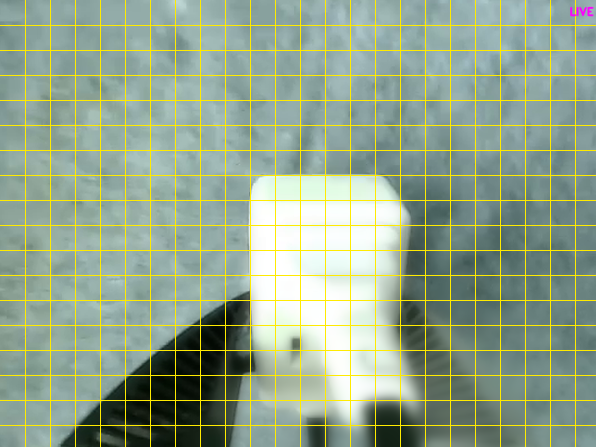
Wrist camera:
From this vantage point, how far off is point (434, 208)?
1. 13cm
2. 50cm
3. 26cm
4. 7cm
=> 1
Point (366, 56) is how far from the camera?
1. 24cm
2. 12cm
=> 2
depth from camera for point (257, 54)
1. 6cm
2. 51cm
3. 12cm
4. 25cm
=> 3
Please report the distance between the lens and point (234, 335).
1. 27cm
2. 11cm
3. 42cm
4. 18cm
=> 2
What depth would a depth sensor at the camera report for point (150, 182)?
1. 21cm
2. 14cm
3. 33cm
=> 2
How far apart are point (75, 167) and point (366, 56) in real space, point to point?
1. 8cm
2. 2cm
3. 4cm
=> 1
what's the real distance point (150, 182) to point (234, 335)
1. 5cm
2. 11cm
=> 1
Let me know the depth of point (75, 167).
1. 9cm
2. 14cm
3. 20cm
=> 2
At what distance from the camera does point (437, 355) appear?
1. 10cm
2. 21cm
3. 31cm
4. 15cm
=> 1
